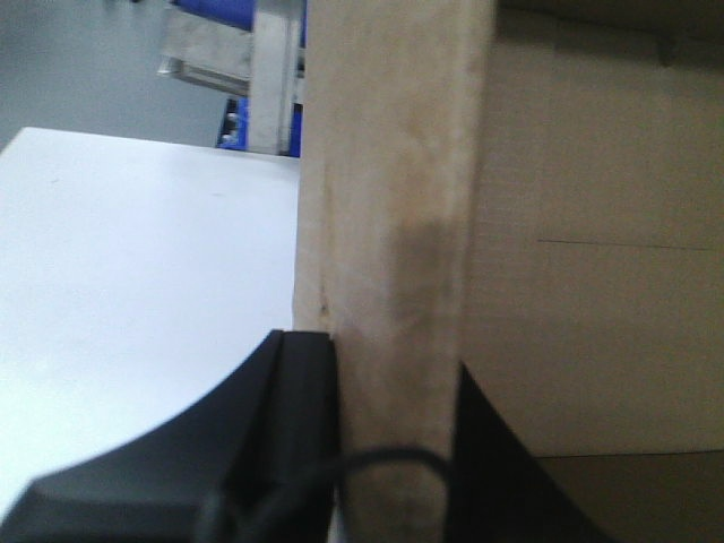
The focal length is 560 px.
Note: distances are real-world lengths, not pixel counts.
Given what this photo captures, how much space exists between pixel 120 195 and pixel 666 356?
586mm

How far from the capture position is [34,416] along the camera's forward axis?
0.435 metres

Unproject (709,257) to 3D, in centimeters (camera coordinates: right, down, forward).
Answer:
(23.7, 0.7, 36.9)

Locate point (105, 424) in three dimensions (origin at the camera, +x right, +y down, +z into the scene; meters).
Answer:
(-0.188, 0.139, 0.443)

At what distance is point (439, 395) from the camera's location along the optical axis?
6.9 cm

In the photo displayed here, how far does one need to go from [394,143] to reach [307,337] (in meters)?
0.048

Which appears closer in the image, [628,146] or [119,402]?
[628,146]

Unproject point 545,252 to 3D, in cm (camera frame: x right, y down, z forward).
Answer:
(12.2, 0.3, 34.5)

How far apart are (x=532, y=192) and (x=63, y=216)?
514 millimetres

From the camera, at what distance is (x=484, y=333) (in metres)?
0.341

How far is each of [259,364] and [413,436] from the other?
0.036 metres

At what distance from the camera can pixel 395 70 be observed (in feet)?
0.288

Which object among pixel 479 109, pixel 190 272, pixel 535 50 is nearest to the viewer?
pixel 479 109

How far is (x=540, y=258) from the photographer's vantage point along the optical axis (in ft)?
1.129

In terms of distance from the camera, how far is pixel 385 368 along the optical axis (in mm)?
78

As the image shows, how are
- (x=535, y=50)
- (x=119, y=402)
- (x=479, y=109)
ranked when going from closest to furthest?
(x=479, y=109) → (x=535, y=50) → (x=119, y=402)

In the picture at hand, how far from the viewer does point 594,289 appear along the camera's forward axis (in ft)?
1.137

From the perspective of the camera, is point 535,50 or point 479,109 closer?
point 479,109

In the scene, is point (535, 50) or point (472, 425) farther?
point (535, 50)

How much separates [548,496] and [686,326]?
0.353 m

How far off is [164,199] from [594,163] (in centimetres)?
51.2

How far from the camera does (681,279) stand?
14.35 inches

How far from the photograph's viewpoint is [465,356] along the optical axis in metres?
0.342
